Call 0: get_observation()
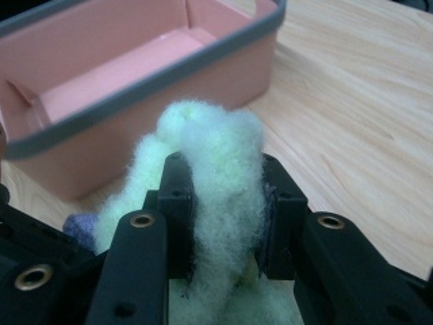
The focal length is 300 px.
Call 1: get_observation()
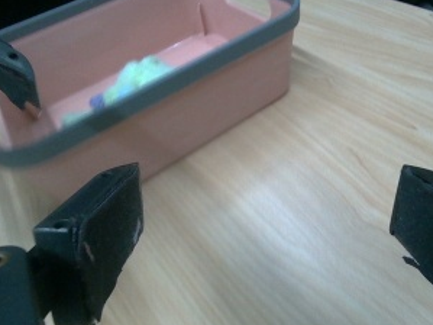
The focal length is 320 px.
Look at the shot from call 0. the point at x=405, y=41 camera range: 33.9 centimeters
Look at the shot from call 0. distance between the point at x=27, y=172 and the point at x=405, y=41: 39.4 centimeters
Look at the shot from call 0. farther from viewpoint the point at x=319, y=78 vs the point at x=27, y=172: the point at x=319, y=78
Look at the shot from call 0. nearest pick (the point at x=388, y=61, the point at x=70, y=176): the point at x=70, y=176
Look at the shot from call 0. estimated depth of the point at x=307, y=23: 37.8 centimeters
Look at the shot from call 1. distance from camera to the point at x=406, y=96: 28.8 centimeters
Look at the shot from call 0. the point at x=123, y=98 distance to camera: 19.9 centimeters
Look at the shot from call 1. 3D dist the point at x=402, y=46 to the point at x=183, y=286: 33.8 centimeters
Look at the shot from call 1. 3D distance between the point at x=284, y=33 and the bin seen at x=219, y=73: 6.5 centimeters
